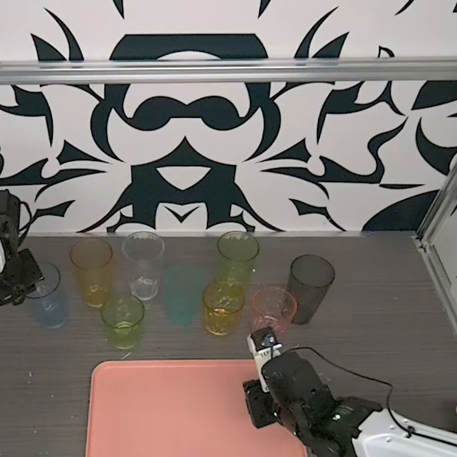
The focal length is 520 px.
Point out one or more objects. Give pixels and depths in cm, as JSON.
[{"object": "clear glass", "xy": [143, 250], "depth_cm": 103.8}, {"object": "pink rectangular tray", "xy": [186, 438], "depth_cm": 91.3}, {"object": "orange translucent glass", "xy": [92, 255], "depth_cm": 101.6}, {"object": "teal translucent glass", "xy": [181, 283], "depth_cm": 104.3}, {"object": "tall green glass", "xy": [238, 249], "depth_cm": 104.3}, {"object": "yellow glass", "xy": [224, 303], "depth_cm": 107.8}]
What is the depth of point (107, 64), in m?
0.96
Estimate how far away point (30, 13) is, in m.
0.89
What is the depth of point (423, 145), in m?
1.11
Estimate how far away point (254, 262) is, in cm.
103.7
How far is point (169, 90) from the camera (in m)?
1.01
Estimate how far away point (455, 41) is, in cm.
94.1
